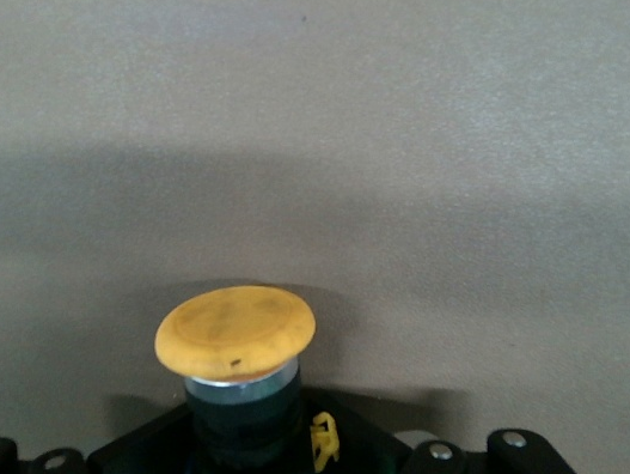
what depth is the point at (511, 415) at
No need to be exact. 14 centimetres
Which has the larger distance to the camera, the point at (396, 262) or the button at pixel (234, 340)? the point at (396, 262)
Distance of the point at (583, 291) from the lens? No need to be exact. 13 centimetres
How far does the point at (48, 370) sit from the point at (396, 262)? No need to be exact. 11 centimetres
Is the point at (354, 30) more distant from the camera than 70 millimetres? yep
